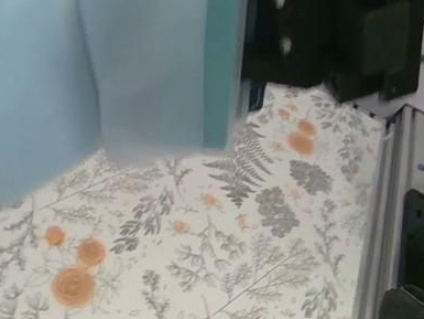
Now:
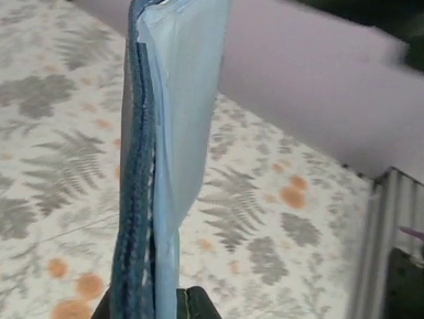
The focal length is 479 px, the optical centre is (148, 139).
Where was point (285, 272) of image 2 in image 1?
[296, 222]
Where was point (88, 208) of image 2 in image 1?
[84, 170]
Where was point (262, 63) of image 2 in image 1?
hidden
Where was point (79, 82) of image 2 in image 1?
hidden
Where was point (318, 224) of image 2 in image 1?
[329, 170]
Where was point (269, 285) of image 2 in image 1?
[279, 237]
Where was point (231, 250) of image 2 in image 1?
[238, 203]
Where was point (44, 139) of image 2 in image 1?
hidden
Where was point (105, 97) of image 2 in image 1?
hidden
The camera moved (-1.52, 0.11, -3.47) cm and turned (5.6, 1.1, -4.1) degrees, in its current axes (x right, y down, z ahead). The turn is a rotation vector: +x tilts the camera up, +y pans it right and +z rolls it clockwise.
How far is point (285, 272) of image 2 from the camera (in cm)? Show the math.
Same point in image 1: (296, 222)
Lens distortion: small
Corrected for the turn = (296, 222) rotated by (-5.6, -1.1, 4.1) degrees = (281, 281)
Shift in y = 281 − 272 = 9 px, too small to triangulate
Estimated depth ≈ 59.6 cm
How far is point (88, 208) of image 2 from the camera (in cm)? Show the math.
Same point in image 1: (84, 170)
Lens distortion: small
Corrected for the turn = (84, 170) rotated by (-5.6, -1.1, 4.1) degrees = (70, 213)
Shift in x = 70 − 88 = -18 px
Pixels from centre = 70 − 148 = -78 px
Depth = (focal length × move right − pixels from centre × move ahead) / shift = (479 × (-1.52) − (-78) × (-3.47)) / (-18) = (-728.08 − 270.66) / (-18) = -998.74 / (-18) = 55.5 cm
